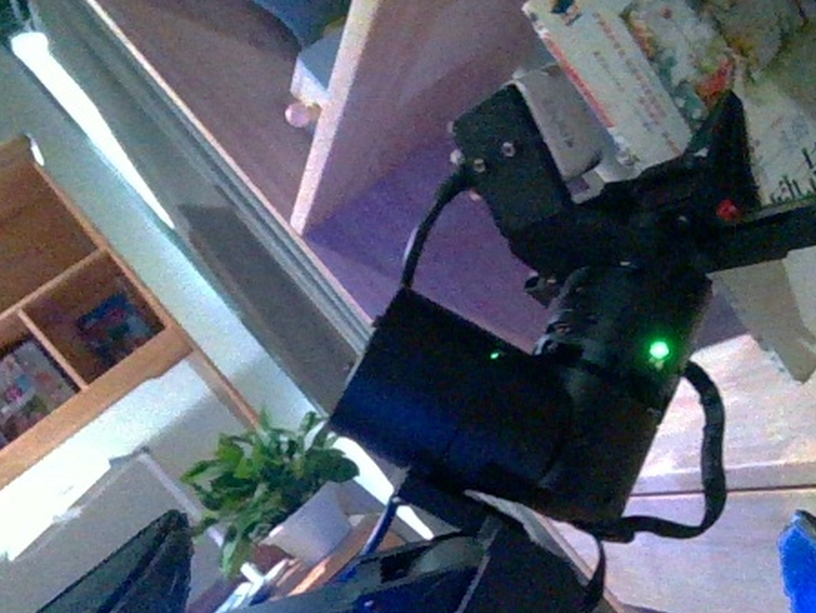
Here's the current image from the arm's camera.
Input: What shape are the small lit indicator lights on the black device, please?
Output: Small round dots
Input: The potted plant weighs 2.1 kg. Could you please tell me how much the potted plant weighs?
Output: 2.1 kg
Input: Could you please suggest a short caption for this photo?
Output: Black robot arm beside wooden shelves
Input: sideways and vertical correction to aim the gripper at the booklet at (658, 40)? [cm] Tell me briefly.
Output: Roughly 9.5 cm to the right and 3.9 cm up.
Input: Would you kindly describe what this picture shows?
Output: A tilted, slightly grainy indoor view shows a black robotic arm with a glowing green light in front of wooden shelves, with a leafy green plant in a white pot nearby.
